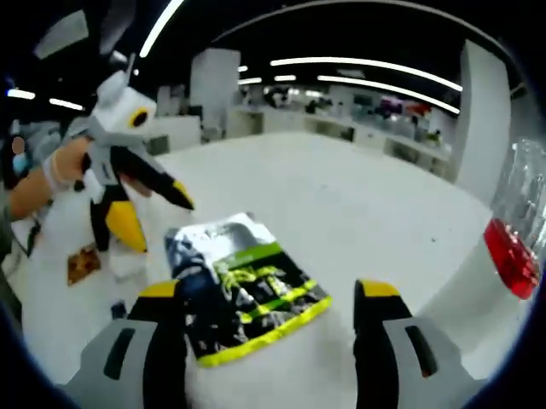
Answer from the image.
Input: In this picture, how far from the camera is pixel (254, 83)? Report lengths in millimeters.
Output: Looks like 4428 mm.
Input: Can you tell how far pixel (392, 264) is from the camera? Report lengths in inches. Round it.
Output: 7 in or so.
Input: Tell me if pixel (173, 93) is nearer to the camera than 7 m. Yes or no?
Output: yes
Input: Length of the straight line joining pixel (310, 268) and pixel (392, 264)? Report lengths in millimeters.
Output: 102 mm
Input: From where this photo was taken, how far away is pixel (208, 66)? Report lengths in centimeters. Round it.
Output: Looks like 331 cm.
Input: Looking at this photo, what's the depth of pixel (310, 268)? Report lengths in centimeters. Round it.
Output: Roughly 17 cm from the viewpoint.
